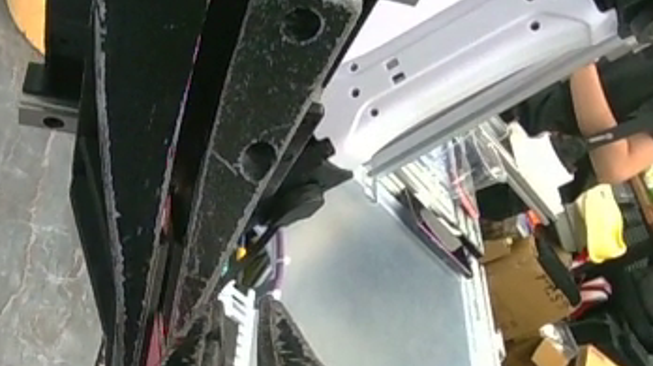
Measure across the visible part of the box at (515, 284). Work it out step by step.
Actual size ≈ 39.2 cm
Endpoints: (492, 246), (541, 327)
Apparent size = √((541 − 492)² + (327 − 246)²) = 95 px
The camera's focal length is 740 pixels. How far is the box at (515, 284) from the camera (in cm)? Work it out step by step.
Depth = focal length × actual size ÷ apparent size = 740 × 39.2 ÷ 95 = 305.3 cm
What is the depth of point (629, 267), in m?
3.780
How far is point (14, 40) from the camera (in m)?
0.544
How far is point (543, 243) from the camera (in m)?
2.876
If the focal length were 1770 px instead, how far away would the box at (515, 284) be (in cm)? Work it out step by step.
Depth = focal length × actual size ÷ apparent size = 1770 × 39.2 ÷ 95 = 730.4 cm
